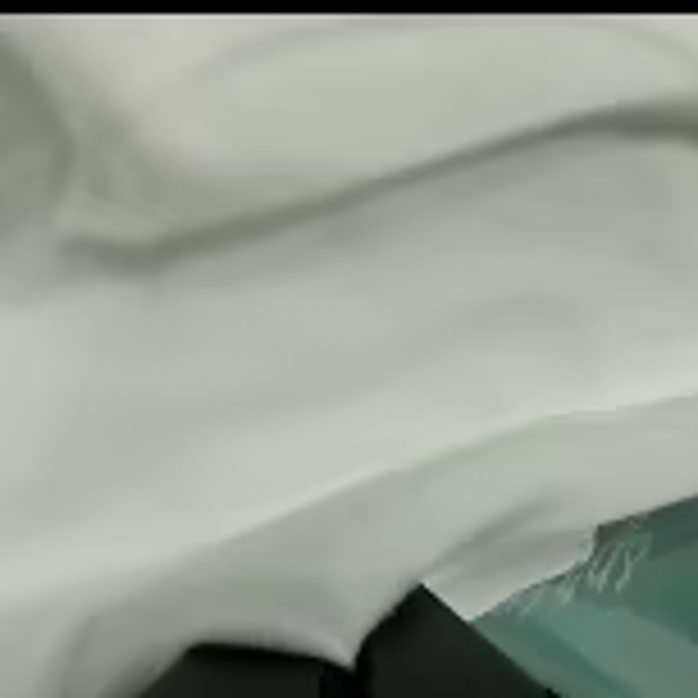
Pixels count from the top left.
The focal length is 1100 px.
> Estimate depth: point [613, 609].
371 millimeters
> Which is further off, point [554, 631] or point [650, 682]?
point [650, 682]
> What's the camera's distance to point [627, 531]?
358 millimeters
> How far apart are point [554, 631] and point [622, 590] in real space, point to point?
34 millimeters
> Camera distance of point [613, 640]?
378 millimeters
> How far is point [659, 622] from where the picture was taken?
394 millimeters
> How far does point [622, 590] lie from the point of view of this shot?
371 millimeters
